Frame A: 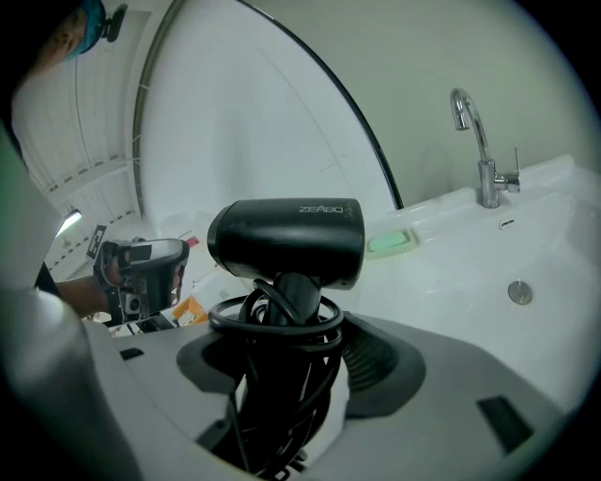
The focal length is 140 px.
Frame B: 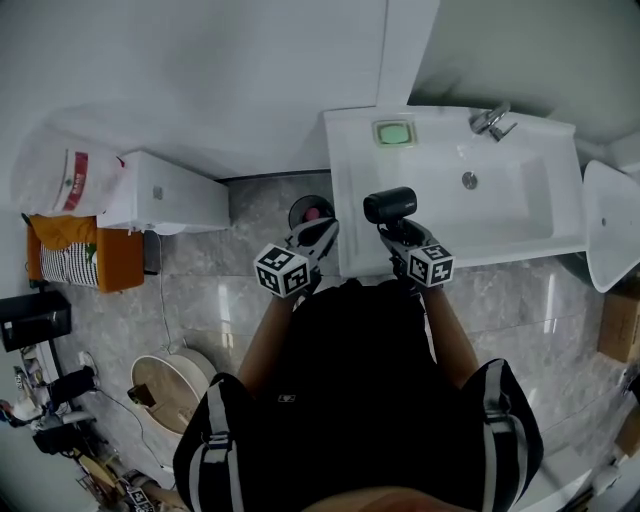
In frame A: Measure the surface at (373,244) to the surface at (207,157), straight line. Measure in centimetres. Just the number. 79.4
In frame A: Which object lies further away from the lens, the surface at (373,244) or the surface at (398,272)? surface at (373,244)
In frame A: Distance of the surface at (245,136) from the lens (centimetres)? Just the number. 42.7
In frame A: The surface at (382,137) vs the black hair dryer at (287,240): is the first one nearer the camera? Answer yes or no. no
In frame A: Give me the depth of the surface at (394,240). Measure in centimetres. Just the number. 29.4
